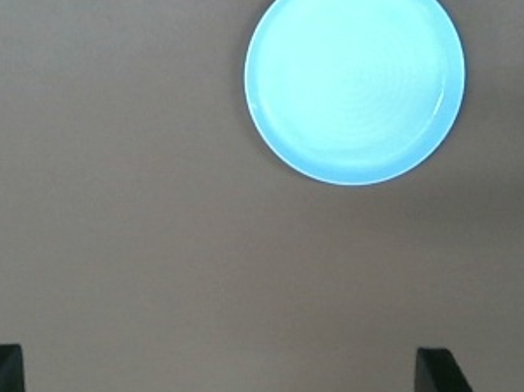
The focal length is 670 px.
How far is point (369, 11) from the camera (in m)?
0.563
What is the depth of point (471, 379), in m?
0.617
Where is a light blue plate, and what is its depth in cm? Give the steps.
Location: (355, 53)
Edge pixels: (245, 75), (464, 75)
Apparent span = 464 − 245 = 219 px
Actual span ≈ 18.5 cm
Depth = focal length × actual span / apparent span = 670 × 18.5 / 219 = 56.6 cm
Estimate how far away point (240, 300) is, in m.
0.615
